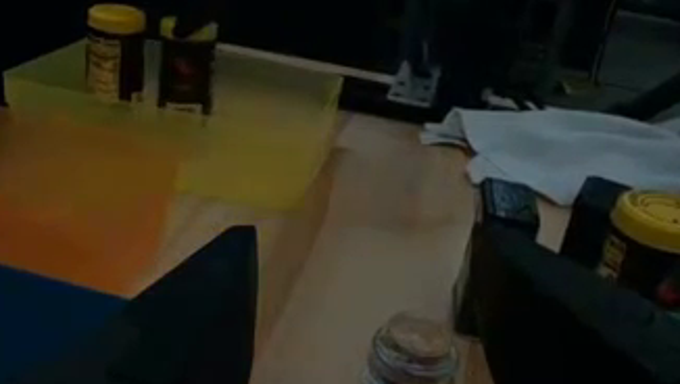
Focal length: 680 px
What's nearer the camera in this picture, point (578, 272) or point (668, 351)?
point (668, 351)
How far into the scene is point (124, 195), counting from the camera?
456 mm
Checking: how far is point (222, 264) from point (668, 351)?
51 mm
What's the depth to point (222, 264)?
88 mm
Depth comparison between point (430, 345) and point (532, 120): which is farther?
point (532, 120)
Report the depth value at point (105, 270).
385 mm
